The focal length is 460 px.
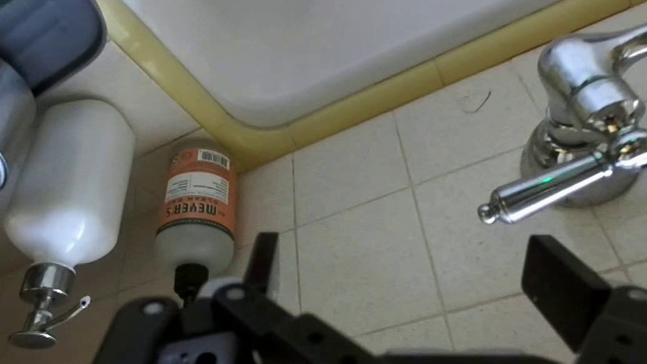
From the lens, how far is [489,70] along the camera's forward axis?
40.5cm

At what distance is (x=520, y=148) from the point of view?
0.35 metres

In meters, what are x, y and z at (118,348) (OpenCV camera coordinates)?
(-0.042, 0.034, 0.091)

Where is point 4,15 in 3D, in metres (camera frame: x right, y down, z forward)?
(-0.198, -0.103, 0.282)

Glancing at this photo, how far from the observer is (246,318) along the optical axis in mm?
103

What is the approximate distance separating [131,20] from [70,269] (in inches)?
7.60

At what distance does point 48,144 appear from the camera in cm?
35.4

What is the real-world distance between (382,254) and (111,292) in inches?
11.90

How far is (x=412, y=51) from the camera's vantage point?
419mm

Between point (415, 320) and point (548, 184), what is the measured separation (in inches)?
5.47

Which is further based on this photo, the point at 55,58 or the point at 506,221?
the point at 55,58

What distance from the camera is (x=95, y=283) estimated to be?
495 mm

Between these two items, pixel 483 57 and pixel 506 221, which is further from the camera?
pixel 483 57

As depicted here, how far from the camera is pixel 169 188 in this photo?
404 millimetres

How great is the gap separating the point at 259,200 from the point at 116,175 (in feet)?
0.44

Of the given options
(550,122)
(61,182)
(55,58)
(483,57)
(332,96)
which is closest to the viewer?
(550,122)

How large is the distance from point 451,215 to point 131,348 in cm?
28.6

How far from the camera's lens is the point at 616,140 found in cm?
21.4

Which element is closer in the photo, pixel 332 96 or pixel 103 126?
pixel 103 126

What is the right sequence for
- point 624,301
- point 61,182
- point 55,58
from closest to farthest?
point 624,301
point 55,58
point 61,182

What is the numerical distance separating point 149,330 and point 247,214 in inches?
13.79

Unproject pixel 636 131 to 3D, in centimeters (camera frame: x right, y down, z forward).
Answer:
(14.1, -2.3, 21.0)

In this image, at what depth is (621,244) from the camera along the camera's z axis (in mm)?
281
